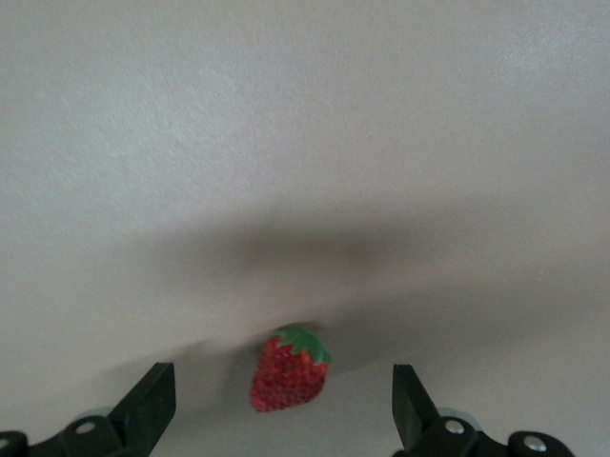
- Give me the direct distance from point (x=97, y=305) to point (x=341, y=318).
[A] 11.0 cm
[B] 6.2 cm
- [A]
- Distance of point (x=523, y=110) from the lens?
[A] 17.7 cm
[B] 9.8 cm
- [A]
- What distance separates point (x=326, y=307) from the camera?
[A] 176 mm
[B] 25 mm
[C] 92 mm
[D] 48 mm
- [A]
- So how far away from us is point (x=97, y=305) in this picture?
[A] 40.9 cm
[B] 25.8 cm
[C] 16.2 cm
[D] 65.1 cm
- [C]
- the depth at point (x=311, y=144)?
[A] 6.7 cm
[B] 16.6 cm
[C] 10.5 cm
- [B]
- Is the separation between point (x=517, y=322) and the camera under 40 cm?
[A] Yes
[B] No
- [A]
